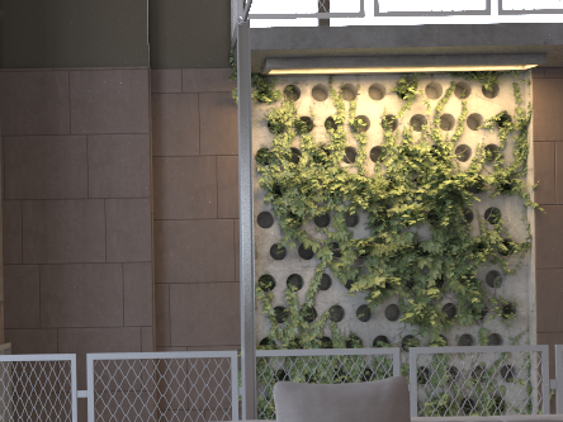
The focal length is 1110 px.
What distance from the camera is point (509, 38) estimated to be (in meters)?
8.24

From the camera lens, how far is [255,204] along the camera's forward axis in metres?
8.97

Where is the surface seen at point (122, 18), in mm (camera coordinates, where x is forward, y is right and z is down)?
(8738, -1247, -1499)

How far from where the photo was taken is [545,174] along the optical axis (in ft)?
29.6

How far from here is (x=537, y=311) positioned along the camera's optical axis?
29.4 feet

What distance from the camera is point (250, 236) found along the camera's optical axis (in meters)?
5.61

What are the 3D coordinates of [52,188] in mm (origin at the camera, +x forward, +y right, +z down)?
(8573, -1781, -179)

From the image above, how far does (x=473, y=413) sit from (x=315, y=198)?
2113mm

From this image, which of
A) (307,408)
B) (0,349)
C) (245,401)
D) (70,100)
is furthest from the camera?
(70,100)

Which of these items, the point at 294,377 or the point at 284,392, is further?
the point at 294,377

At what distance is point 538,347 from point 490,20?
3.40 m

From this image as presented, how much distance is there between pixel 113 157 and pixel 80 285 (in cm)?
103

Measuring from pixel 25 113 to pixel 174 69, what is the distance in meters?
1.22

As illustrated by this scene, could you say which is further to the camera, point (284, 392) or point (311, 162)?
point (311, 162)

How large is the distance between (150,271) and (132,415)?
1.12m

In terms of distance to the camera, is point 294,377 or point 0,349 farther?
point 294,377

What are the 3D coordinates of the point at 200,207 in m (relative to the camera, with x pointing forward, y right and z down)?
(8.80, -0.64, -0.03)

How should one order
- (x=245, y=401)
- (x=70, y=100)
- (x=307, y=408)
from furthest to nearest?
(x=70, y=100) > (x=245, y=401) > (x=307, y=408)

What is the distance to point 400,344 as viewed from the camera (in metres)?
9.00

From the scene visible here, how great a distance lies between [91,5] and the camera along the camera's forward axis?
872cm

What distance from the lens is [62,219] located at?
8.56 meters

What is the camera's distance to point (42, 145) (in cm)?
859

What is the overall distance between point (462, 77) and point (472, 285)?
1.68 metres
